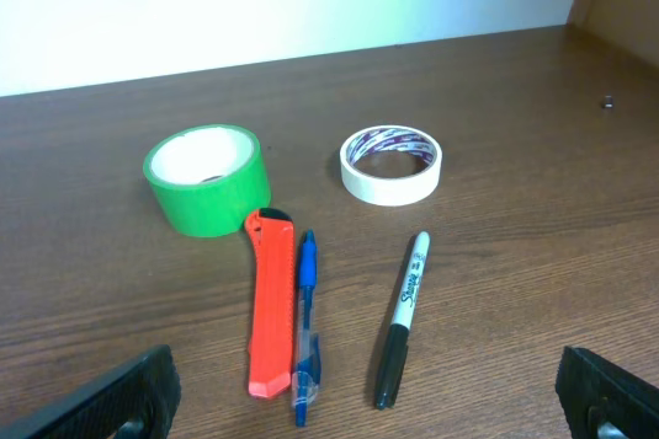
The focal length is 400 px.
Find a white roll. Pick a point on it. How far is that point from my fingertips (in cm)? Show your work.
Where the fingertips would meet: pixel (370, 366), depth: about 9.5 cm
White roll: pixel (400, 191), depth: about 33.5 cm
Forward = object depth - fingertip depth = 33.5 - 9.5 = 24.0 cm
Right of the fingertips: about 2.5 cm
Down from the fingertips: about -5.9 cm
Distance = sqrt(forward^2 + right^2 + down^2) = sqrt(24.0^2 + 2.5^2 + (-5.9)^2) = 24.8 cm
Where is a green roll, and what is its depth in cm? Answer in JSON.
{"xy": [203, 167], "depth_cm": 36.5}
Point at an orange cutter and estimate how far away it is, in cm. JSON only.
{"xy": [269, 223], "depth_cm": 30.7}
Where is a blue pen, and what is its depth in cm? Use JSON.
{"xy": [307, 373], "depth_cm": 23.1}
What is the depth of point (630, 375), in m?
0.076
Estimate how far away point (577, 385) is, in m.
0.088
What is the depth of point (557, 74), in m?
0.526
